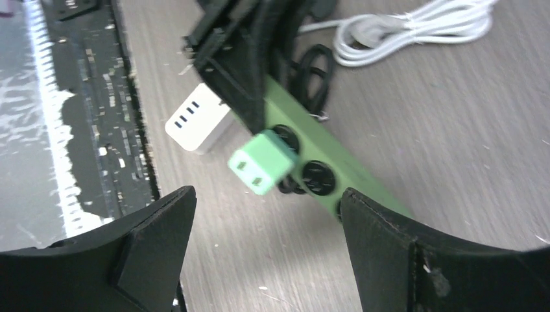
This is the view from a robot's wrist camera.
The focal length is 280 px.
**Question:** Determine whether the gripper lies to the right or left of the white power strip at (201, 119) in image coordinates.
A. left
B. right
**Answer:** B

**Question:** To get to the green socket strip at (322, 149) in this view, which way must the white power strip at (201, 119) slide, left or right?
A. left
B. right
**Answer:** B

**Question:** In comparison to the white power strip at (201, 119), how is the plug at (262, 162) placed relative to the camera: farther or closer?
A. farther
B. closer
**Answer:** B

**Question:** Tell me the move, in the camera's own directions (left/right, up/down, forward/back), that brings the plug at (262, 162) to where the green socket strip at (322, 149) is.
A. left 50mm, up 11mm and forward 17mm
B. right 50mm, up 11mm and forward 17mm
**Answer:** B

